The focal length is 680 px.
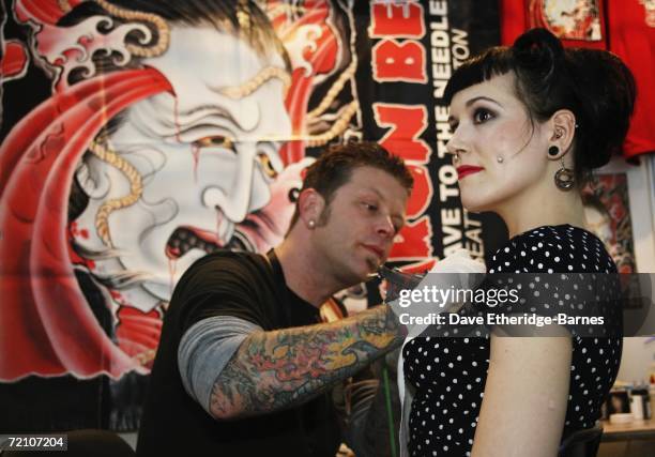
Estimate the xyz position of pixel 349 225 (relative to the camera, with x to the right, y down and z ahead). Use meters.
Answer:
(0.07, -0.01, 2.04)

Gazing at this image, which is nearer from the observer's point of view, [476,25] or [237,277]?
[237,277]

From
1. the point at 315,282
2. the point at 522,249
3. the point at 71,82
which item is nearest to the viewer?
the point at 522,249

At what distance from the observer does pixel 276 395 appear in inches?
54.7

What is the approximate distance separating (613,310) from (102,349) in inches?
74.5

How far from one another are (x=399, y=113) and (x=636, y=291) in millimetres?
1327

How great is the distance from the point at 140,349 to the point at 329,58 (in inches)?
52.0

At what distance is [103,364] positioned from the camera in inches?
95.4

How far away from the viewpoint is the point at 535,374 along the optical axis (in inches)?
34.2

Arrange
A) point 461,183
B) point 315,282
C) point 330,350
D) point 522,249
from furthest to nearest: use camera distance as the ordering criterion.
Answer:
point 315,282 > point 330,350 > point 461,183 > point 522,249

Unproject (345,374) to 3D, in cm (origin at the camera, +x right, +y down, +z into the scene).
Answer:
(4, 30, 139)

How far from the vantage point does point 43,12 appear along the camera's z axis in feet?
8.44

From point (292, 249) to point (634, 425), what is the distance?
1360 mm

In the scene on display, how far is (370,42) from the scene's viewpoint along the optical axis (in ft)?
8.90

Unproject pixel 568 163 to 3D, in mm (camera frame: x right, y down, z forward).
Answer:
(406, -110, 1141)

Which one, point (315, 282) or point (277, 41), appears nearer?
point (315, 282)

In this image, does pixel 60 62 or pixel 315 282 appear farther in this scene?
pixel 60 62

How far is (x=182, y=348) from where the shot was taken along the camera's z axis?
1496 millimetres

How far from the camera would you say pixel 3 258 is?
7.91ft

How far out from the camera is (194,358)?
1452mm

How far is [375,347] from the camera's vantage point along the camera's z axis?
4.49 ft

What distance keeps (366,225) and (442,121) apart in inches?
32.0

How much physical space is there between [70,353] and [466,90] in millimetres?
1822
